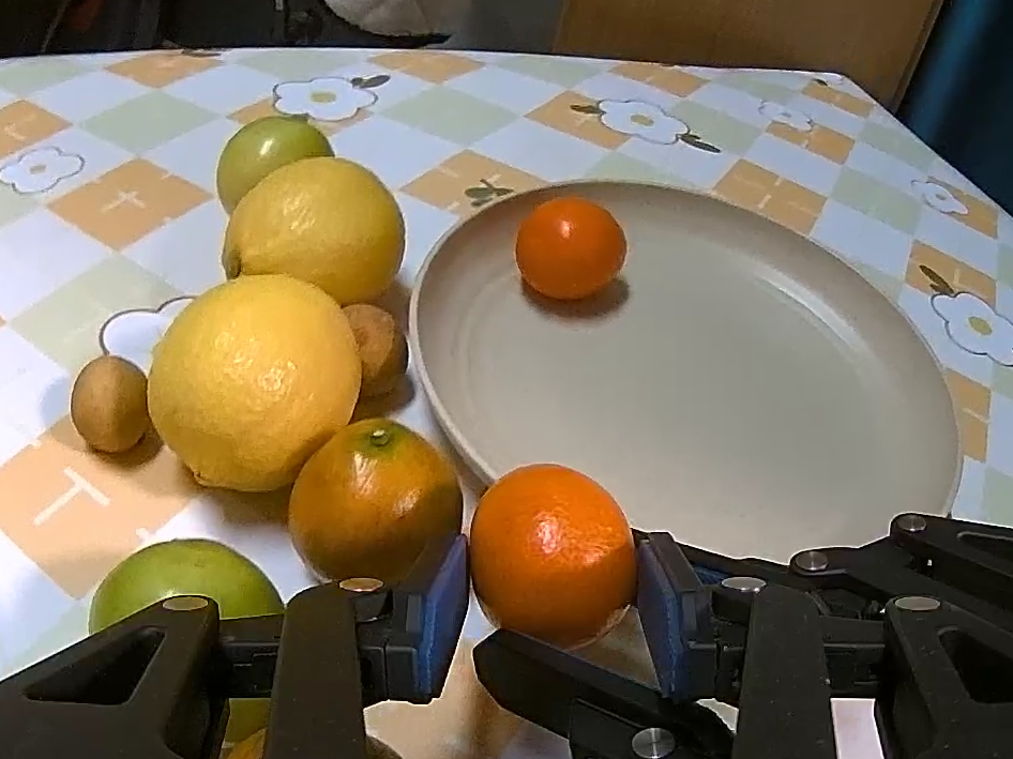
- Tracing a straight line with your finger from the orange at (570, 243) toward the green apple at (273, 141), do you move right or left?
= left
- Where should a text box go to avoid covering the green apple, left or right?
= right
